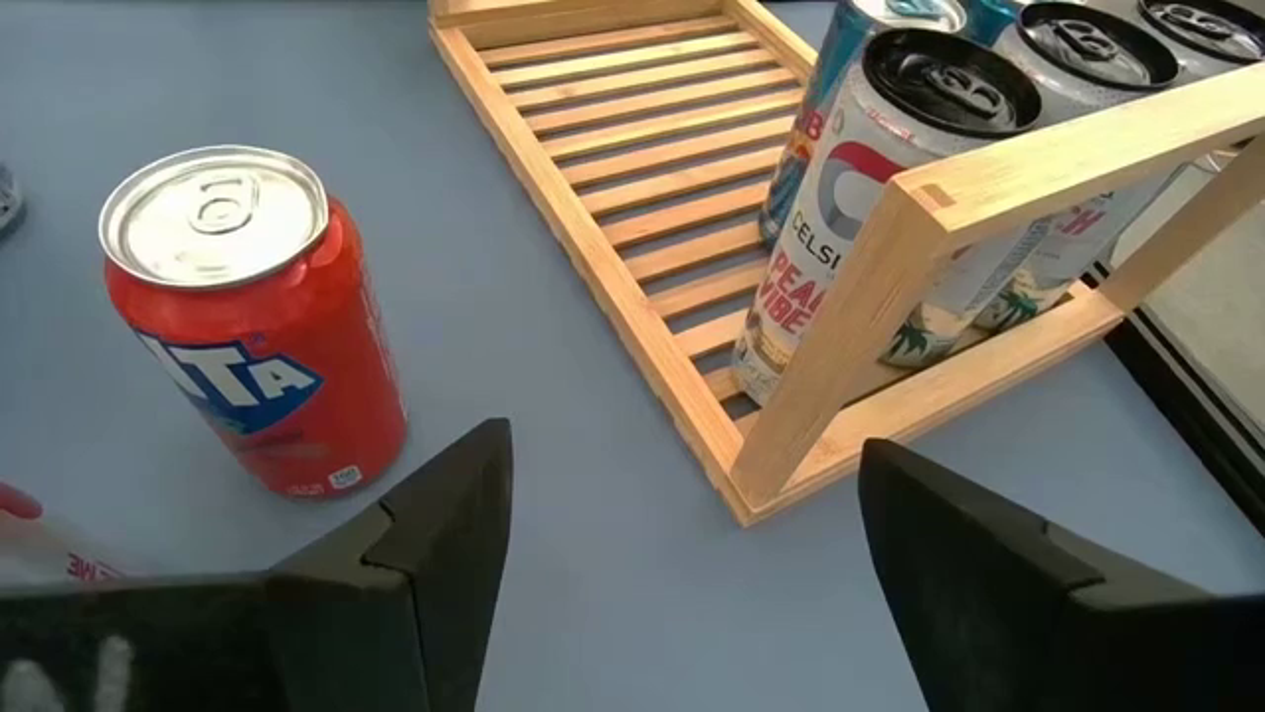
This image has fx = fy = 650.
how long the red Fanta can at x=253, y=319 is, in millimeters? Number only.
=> 128
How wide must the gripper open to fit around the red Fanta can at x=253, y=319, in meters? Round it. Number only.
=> 0.07
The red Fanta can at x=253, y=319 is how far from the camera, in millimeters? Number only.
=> 164
